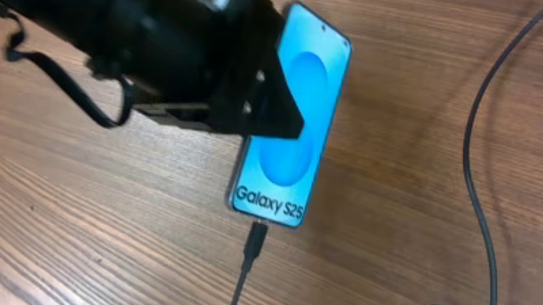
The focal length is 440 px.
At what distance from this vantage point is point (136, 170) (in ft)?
1.376

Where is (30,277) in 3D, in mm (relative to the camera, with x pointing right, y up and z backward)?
(-249, -129, -420)

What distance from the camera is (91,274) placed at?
406 millimetres

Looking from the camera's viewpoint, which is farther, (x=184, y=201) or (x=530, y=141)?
(x=184, y=201)

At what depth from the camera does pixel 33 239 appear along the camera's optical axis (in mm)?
429

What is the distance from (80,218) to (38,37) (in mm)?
227

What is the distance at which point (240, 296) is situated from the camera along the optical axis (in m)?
0.373

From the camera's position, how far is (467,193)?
35.5 centimetres

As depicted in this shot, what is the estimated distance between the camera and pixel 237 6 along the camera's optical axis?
0.229 m

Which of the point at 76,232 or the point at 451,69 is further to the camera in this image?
the point at 76,232

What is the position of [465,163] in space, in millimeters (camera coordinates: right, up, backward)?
(146, -9, -359)

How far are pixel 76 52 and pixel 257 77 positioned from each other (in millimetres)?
314

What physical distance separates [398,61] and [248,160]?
0.177 m

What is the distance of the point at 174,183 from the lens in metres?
0.407

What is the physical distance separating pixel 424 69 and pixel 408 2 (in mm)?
63

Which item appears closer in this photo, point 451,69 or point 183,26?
point 183,26

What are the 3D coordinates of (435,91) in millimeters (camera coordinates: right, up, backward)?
(129, 49, -376)

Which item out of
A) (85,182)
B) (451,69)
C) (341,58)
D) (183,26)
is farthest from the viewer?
(85,182)

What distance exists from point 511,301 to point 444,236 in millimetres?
60

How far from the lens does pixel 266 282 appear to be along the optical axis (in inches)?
14.61

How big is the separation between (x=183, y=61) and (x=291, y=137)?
99 millimetres

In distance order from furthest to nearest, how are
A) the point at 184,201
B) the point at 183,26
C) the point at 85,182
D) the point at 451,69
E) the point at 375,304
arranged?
the point at 85,182, the point at 184,201, the point at 451,69, the point at 375,304, the point at 183,26

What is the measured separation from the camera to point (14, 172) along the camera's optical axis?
0.451 metres
